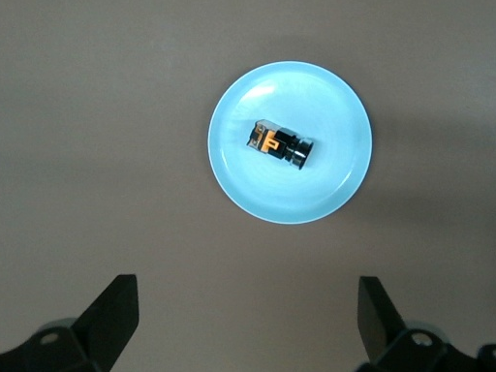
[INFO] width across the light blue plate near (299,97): 0.187 meters.
